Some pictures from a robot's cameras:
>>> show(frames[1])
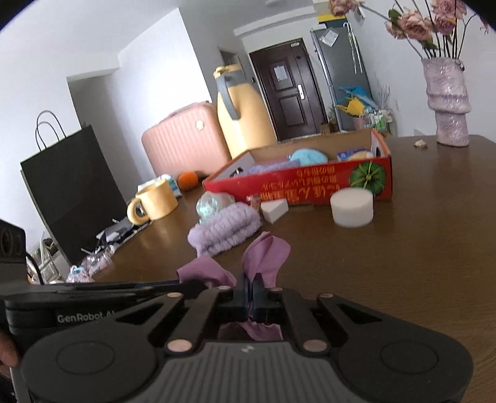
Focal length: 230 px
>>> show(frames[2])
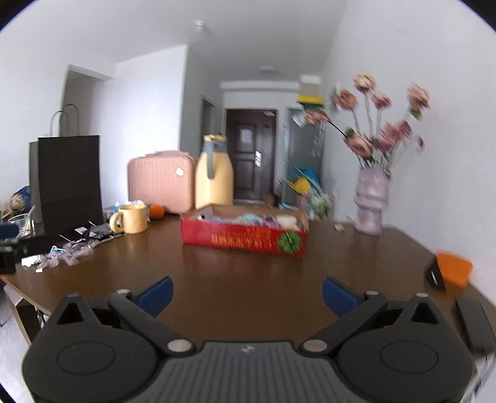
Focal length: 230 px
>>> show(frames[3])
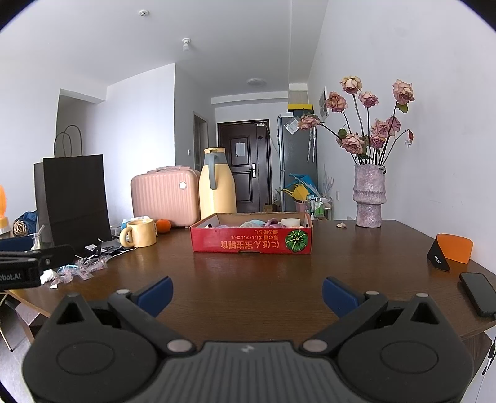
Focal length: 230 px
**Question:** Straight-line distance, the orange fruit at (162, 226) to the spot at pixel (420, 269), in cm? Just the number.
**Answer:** 84.9

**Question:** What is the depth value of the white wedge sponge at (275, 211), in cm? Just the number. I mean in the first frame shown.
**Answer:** 36.0

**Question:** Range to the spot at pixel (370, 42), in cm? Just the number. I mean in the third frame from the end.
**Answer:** 149.1

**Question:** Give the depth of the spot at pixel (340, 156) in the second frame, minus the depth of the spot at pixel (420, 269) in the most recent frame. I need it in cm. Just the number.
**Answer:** 169.9

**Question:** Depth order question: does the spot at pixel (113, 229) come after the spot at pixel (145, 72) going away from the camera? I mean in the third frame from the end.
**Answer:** no

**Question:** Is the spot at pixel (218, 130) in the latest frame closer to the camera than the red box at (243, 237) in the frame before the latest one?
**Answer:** no

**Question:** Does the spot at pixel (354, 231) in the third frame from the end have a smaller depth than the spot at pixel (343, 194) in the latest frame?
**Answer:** yes

